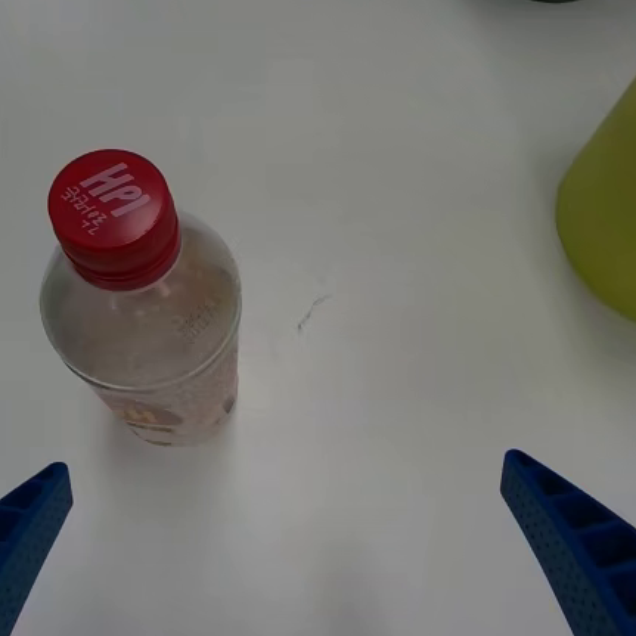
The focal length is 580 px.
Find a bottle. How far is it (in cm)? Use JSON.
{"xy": [140, 303], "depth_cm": 16.5}
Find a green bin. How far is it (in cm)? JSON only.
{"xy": [605, 208], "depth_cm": 35.4}
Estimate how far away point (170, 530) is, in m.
0.306
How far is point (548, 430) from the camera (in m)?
0.348
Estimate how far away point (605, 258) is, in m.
0.365
